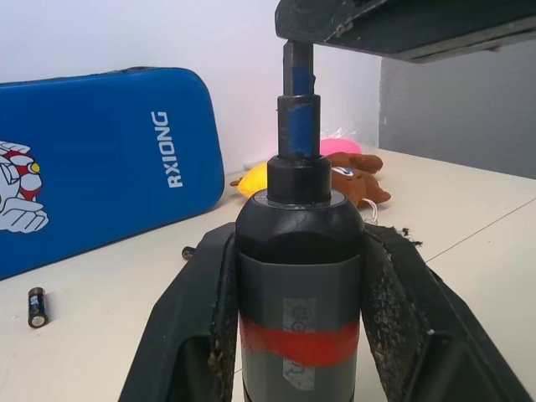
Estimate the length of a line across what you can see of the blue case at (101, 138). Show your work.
Actual size ≈ 19.4 cm
Endpoints: (94, 76), (113, 241)
Apparent size = √((113 − 94)² + (241 − 76)²) = 166 px
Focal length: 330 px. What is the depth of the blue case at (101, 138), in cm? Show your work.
Depth = focal length × actual size ÷ apparent size = 330 × 19.4 ÷ 166 = 38.6 cm
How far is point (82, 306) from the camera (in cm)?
30.2
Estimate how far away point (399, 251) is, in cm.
7.5
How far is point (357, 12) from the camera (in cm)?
6.2
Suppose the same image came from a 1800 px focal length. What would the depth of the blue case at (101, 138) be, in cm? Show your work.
Depth = focal length × actual size ÷ apparent size = 1800 × 19.4 ÷ 166 = 210.4 cm
